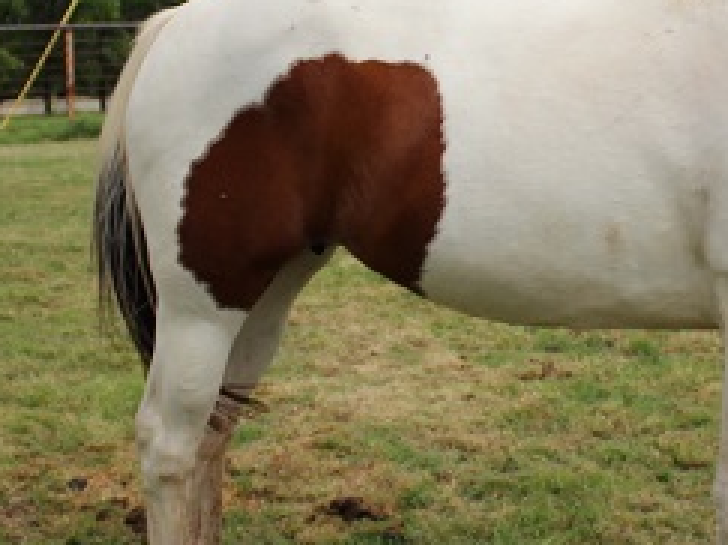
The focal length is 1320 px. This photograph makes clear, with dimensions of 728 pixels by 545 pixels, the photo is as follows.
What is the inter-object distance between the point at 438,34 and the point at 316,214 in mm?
556

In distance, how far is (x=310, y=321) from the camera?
24.6 ft

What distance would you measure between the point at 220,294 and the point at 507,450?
215cm

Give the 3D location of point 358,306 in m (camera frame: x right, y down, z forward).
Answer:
(-0.03, 0.20, 7.86)

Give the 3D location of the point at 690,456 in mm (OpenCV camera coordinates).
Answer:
(1271, 719, 5032)

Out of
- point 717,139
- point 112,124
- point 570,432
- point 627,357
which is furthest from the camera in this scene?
point 627,357

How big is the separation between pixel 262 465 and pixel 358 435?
490mm

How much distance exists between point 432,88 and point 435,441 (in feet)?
8.13

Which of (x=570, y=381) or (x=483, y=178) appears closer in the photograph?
(x=483, y=178)

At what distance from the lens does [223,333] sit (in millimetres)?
3478

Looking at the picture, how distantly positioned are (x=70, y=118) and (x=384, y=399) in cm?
1423

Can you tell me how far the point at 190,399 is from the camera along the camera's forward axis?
348 centimetres

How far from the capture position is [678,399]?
578cm

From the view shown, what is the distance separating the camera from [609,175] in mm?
3096

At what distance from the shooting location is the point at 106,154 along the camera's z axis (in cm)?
377

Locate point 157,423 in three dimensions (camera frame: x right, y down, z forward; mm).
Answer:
(-530, 392, 3521)

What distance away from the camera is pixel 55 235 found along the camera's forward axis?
10.3 meters

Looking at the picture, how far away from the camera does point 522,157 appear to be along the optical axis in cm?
316

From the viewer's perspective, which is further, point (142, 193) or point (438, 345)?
point (438, 345)

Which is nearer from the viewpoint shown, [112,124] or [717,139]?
[717,139]

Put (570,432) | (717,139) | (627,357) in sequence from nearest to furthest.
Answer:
(717,139) < (570,432) < (627,357)

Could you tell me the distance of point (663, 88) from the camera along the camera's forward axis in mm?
3096

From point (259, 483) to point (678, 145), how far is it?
2.55 metres
